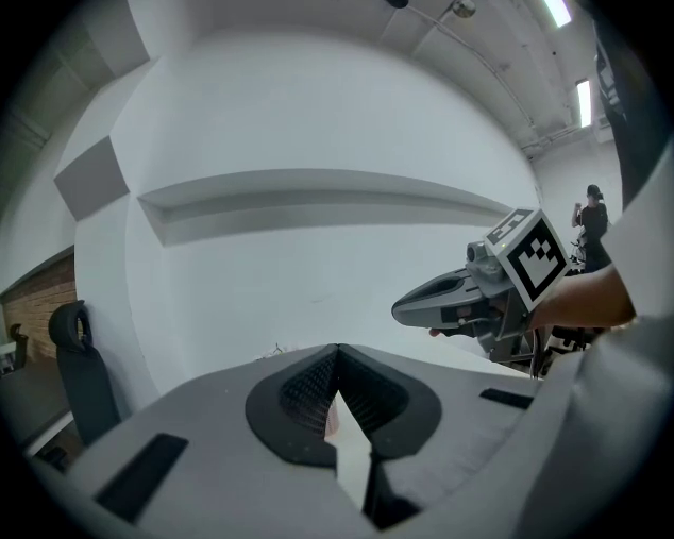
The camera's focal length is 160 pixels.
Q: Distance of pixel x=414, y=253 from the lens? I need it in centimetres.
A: Approximately 73.2 cm
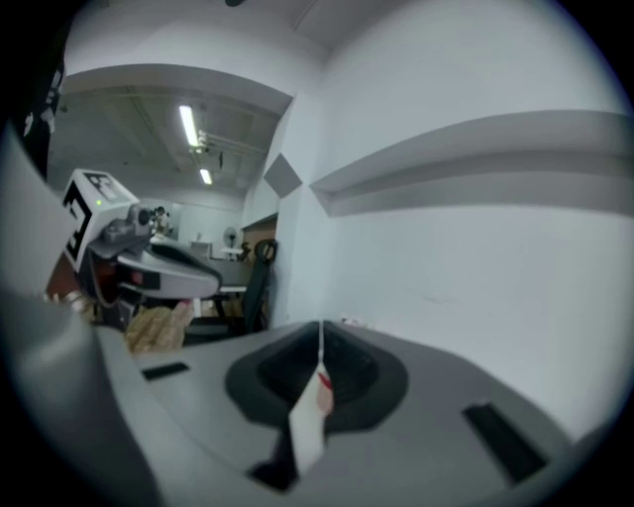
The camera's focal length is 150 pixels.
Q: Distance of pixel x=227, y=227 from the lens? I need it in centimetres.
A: Approximately 559.4 cm
